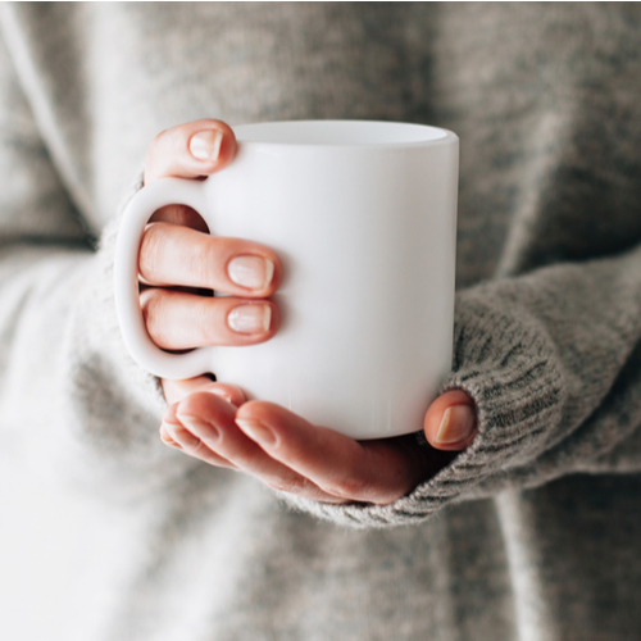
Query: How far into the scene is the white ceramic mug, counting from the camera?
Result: 11.0 inches
